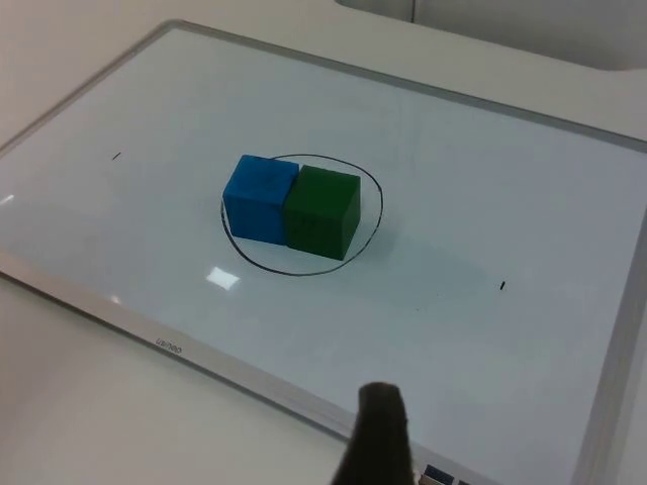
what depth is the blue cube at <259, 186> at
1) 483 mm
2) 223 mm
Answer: 1)
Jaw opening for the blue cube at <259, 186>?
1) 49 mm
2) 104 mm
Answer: 1)
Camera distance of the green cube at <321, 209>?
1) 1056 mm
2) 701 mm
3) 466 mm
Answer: 3)
